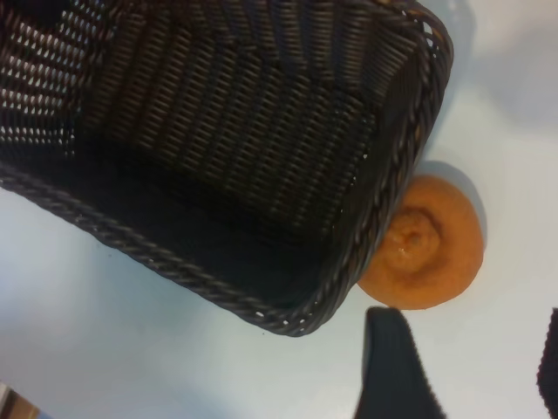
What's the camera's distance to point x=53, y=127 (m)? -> 0.366 m
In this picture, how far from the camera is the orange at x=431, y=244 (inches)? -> 12.0 in
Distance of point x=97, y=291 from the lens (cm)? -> 41.6 cm
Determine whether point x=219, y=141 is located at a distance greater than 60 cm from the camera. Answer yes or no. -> no
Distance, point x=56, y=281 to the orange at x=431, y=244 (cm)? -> 34.0 cm
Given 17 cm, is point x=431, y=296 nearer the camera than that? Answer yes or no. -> no
